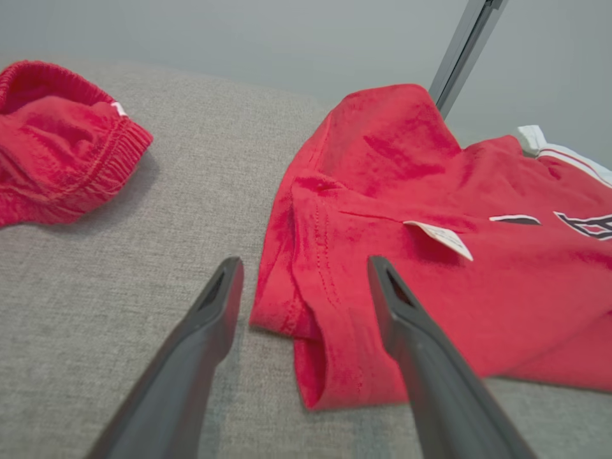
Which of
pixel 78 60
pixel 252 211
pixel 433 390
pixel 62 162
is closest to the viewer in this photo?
pixel 433 390

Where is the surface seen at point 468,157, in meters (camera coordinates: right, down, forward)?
(0.120, -0.053, 0.228)

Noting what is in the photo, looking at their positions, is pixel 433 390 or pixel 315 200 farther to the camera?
pixel 315 200

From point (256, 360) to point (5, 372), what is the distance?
8.2 centimetres

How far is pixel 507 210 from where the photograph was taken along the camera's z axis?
0.651 ft

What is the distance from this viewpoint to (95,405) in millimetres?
100

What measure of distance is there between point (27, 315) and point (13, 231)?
4.6cm

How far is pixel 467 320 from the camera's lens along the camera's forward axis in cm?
13.6

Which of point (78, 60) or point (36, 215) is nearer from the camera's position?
point (36, 215)

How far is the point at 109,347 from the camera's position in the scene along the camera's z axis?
11.2cm

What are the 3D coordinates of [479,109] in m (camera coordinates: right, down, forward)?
(0.344, -0.237, 0.606)

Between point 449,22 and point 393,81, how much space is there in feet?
0.401

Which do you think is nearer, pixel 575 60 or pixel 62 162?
pixel 62 162

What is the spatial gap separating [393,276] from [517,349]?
0.277 ft

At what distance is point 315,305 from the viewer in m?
0.120

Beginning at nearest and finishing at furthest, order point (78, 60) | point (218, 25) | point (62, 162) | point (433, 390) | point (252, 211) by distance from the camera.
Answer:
1. point (433, 390)
2. point (62, 162)
3. point (252, 211)
4. point (78, 60)
5. point (218, 25)

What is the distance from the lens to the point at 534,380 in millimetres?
130

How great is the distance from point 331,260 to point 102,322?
0.091m

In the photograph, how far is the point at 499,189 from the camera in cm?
21.0

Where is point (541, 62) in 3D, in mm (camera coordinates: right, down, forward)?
(428, -303, 540)

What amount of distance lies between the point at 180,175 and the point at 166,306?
84 millimetres

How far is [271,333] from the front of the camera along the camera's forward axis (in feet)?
0.409

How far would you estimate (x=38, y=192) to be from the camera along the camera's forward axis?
12.1 cm
